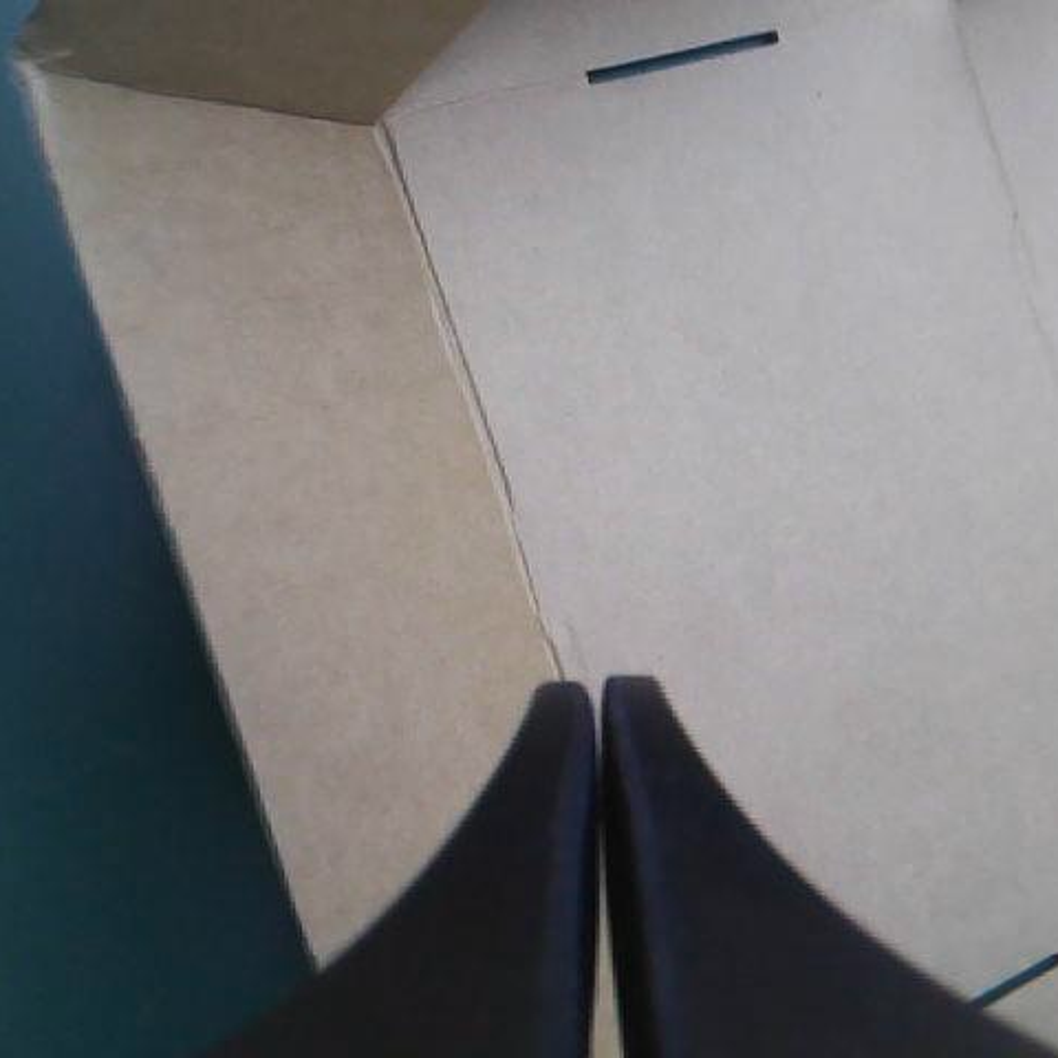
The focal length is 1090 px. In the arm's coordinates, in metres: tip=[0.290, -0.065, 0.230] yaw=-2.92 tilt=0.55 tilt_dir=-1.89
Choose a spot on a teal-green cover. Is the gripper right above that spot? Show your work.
Teal-green cover: at (89, 898)
Spot straight below the gripper: (403, 669)
Error right in the picture: about -0.070 m
Error up in the picture: about -0.047 m
Picture right, in the arm's axes = (cos(yaw), sin(yaw)) = (cos(-2.92), sin(-2.92)) = (-0.976, -0.220)
Picture up, in the arm's axes = (-sin(yaw), cos(yaw)) = (0.220, -0.976)
Move = error right * picture right + error up * picture up = -0.070 * (-0.976, -0.220) + (-0.047) * (0.220, -0.976) = (0.058, 0.061) m
Target = tip + move = (0.290, -0.065) + (0.058, 0.061) = (0.348, -0.004) m
Distance to move = sqrt(0.058^2 + 0.061^2) = 0.084 m
Lined up (within 0.02 m)? 0.084 >= 0.02, so no
